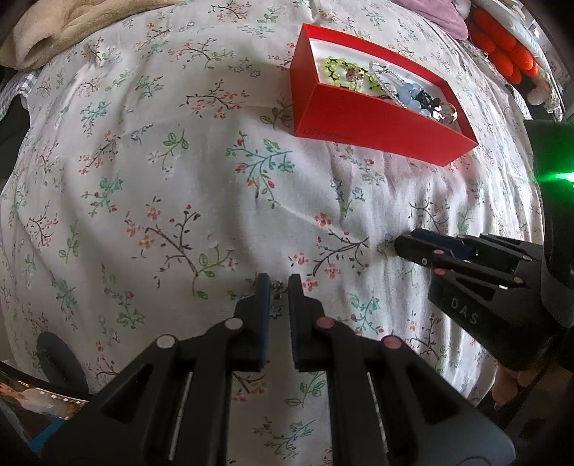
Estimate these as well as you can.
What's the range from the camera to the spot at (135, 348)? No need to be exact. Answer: 0.11 m or so.
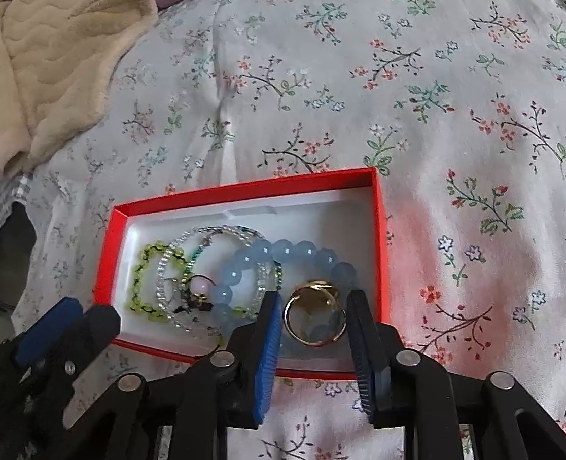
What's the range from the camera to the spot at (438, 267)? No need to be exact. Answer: 0.16 m or so.
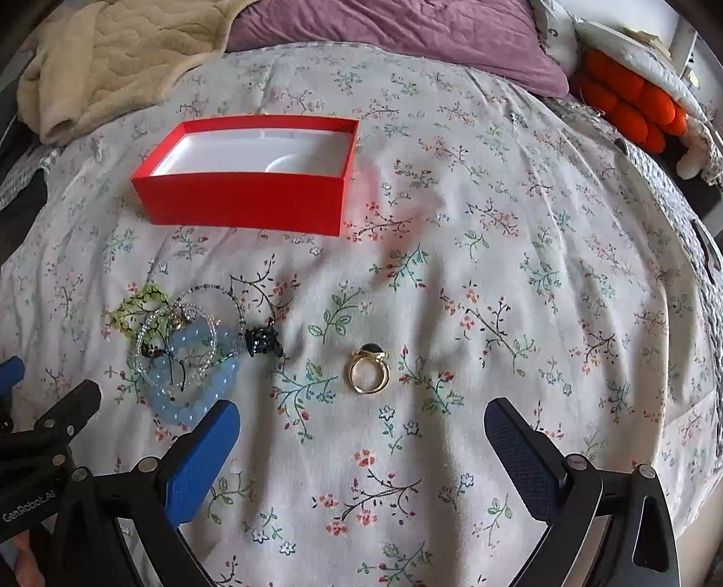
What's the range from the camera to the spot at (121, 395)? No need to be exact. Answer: 0.14 m or so.
